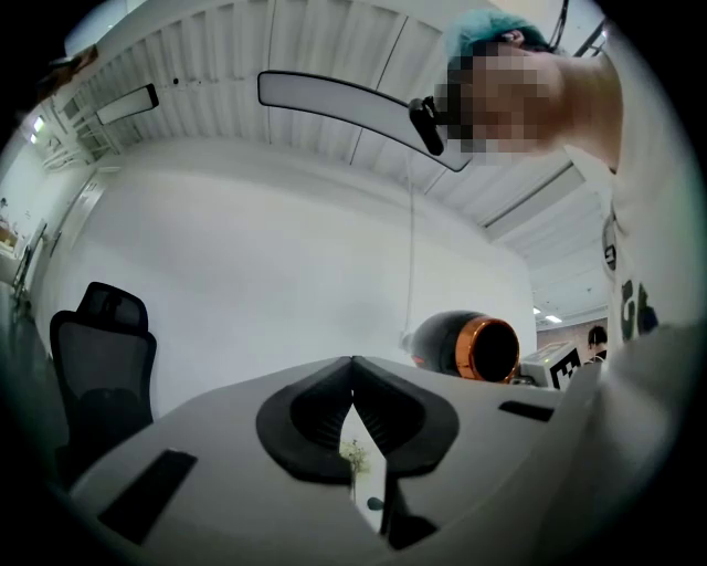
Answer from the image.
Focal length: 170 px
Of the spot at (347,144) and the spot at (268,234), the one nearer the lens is the spot at (268,234).
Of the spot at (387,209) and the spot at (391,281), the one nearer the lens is the spot at (391,281).
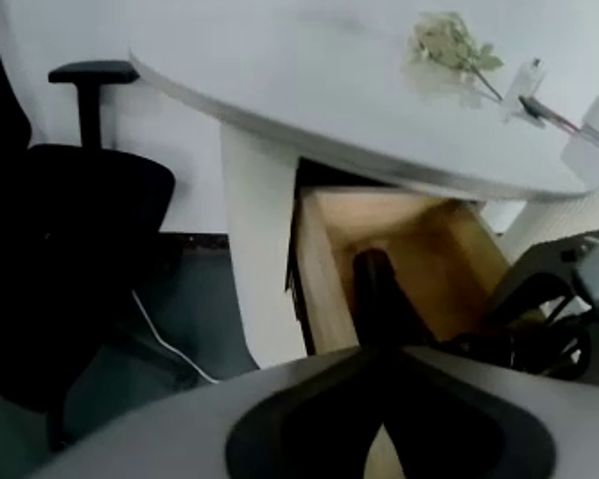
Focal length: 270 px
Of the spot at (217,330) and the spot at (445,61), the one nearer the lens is the spot at (445,61).
